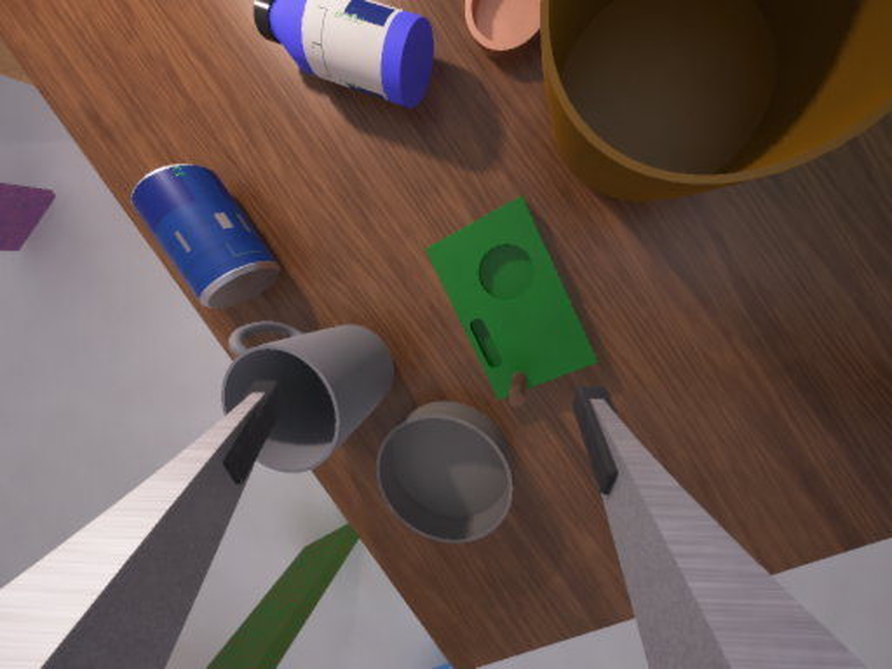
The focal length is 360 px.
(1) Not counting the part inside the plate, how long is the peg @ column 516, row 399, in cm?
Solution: about 5.0 cm
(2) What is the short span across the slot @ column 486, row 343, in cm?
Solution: about 1.3 cm
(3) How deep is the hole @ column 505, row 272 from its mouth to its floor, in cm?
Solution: about 0.9 cm
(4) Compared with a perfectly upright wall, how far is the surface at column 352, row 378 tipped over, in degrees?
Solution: about 2°
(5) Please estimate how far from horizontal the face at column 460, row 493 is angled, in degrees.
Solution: about 0°
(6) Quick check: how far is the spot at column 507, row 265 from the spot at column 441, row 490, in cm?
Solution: about 22.8 cm
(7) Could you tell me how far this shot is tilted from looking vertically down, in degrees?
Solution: about 18°
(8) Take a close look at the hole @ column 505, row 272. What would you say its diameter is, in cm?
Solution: about 4.5 cm
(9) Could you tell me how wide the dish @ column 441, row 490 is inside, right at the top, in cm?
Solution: about 12.0 cm
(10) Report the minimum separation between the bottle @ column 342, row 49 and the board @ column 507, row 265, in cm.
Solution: about 10.1 cm
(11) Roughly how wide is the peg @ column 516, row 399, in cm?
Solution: about 1.2 cm
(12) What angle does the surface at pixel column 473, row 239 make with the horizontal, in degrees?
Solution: about 0°
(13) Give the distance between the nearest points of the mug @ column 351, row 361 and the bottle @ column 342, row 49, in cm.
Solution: about 18.9 cm
